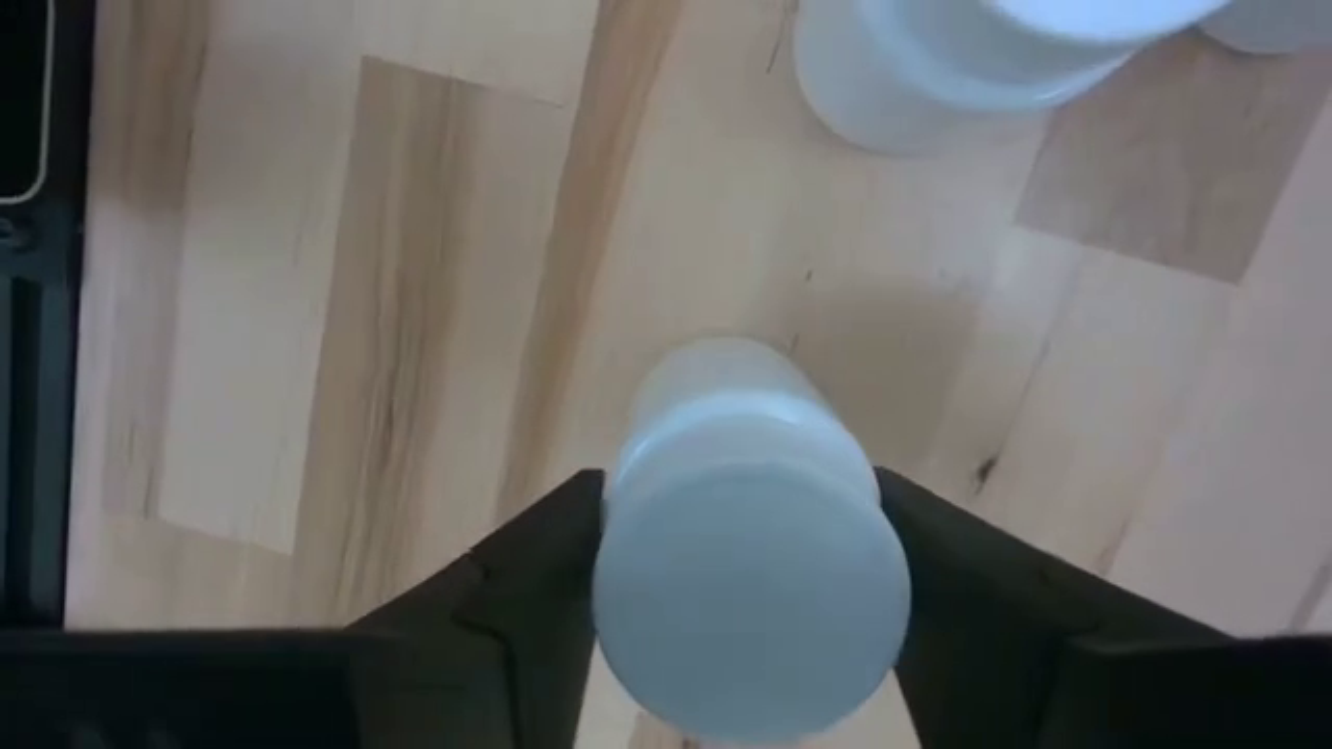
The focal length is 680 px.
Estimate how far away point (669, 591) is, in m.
0.073
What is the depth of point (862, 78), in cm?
9.5
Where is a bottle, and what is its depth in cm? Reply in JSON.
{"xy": [752, 581], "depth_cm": 7.3}
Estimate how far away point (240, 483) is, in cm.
15.3
